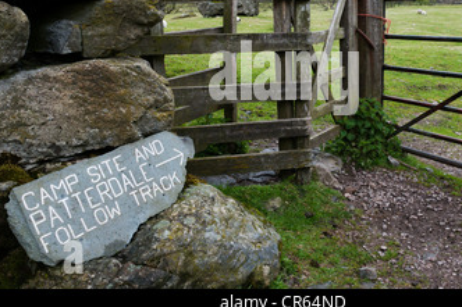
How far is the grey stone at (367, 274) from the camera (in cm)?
335.9
